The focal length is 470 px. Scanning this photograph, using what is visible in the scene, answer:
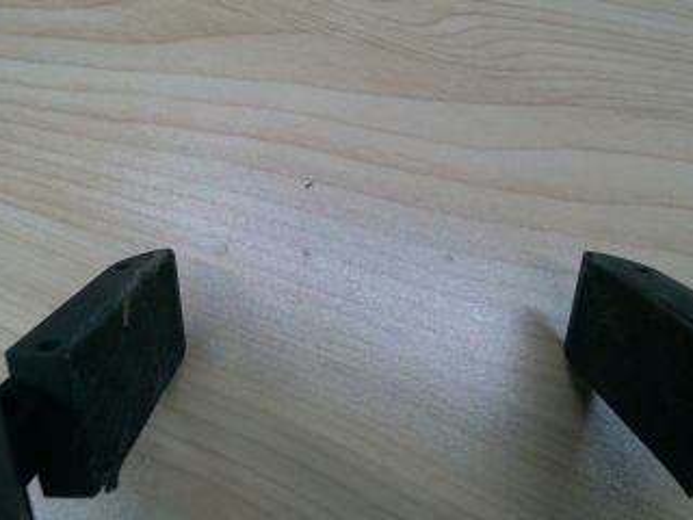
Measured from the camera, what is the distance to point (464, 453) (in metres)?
0.09

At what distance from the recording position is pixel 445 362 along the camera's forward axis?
0.328ft

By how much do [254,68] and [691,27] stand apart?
0.14m

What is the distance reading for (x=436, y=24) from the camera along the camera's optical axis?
0.487ft

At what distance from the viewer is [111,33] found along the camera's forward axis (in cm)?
14.4

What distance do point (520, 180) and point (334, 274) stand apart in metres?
0.06

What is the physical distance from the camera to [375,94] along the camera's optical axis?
13.4 centimetres

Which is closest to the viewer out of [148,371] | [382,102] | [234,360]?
[148,371]

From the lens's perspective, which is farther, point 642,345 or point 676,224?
point 676,224

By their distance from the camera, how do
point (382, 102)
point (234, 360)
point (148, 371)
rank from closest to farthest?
1. point (148, 371)
2. point (234, 360)
3. point (382, 102)

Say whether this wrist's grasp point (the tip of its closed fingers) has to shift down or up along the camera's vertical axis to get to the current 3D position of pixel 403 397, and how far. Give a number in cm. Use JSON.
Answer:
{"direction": "down", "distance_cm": 2.2}

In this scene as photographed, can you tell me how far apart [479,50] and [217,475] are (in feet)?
0.44

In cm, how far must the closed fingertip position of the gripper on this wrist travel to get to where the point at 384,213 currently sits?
1.8

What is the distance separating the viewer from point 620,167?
124 mm

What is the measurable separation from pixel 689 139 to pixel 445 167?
6.9 centimetres

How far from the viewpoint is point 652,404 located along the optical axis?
7.3 cm

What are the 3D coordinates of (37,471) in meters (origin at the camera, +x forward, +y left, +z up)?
(0.056, 0.037, -0.025)

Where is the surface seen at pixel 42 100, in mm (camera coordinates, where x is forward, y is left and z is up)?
(130, 86, 45)

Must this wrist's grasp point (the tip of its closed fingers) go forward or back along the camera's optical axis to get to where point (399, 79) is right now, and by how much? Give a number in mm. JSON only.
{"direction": "forward", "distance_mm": 25}

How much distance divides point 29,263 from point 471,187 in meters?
0.11

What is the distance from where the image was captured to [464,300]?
0.11m

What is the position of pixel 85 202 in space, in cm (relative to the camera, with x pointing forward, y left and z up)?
(11.5, 6.5, 1.4)

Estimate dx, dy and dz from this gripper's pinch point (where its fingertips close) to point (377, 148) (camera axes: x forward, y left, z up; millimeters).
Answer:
(13, -2, 36)

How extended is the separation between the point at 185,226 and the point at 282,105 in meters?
0.04

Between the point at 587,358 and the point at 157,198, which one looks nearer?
the point at 587,358

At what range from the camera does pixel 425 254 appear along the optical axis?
4.39 inches

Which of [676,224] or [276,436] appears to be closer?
[276,436]
